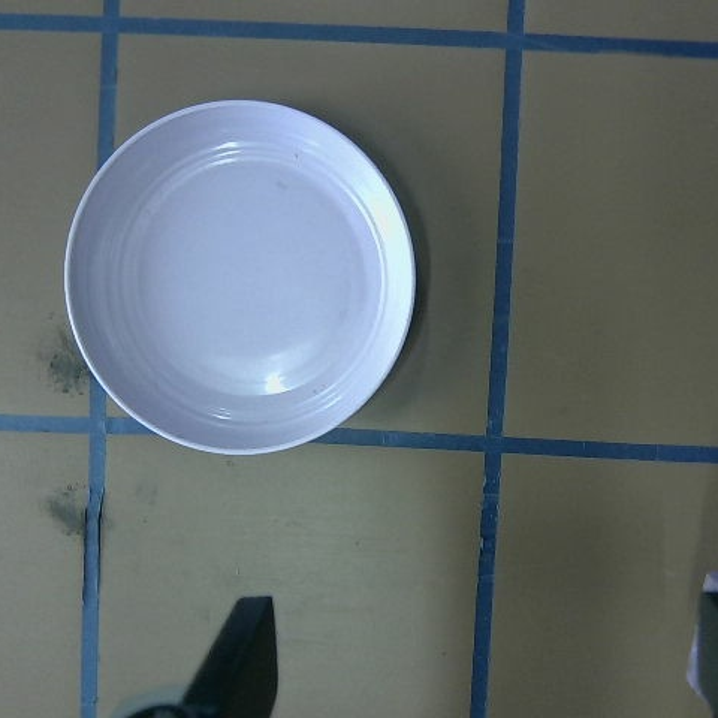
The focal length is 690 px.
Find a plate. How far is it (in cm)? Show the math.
Location: (240, 275)
Edges: (240, 100), (240, 453)
Apparent size = 453 - 100 = 353 px
True size ≈ 19.6 cm
Depth = focal length × true size / apparent size = 690 × 19.6 / 353 = 38.3 cm
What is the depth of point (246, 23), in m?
0.41
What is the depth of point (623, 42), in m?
0.40
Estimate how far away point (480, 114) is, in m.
0.41
